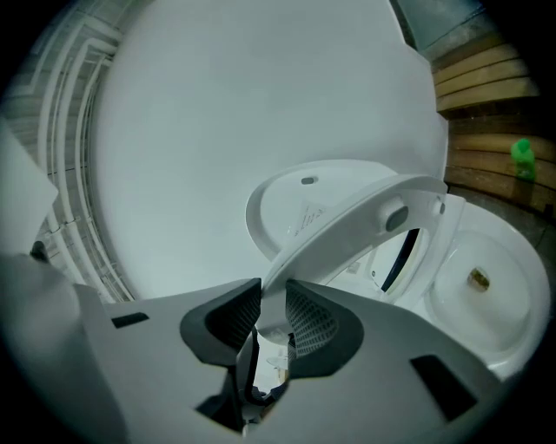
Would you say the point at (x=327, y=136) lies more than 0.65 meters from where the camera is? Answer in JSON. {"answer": false}
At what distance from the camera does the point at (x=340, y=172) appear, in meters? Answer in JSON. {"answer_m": 0.339}
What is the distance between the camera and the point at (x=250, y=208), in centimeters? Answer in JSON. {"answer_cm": 45.2}
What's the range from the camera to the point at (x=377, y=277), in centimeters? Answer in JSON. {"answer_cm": 36.2}
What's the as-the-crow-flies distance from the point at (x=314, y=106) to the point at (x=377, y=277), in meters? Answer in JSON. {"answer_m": 0.623}
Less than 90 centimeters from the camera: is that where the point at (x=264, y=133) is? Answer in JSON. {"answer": true}
